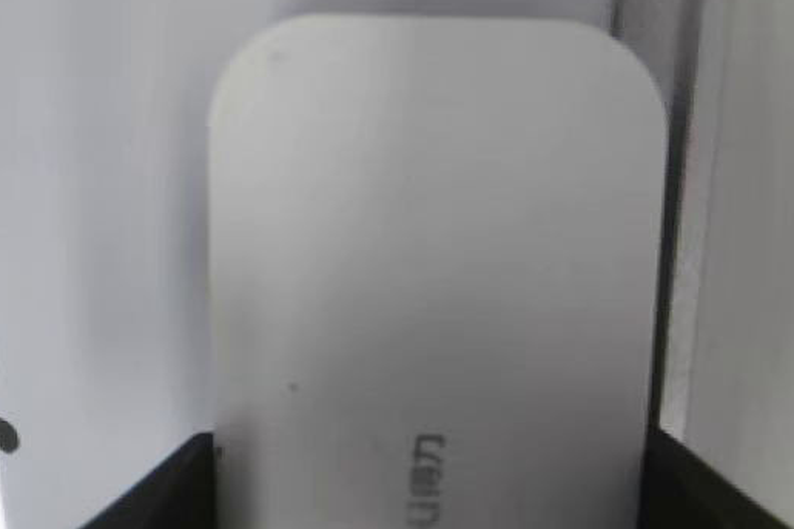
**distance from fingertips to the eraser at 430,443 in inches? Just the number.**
0.6

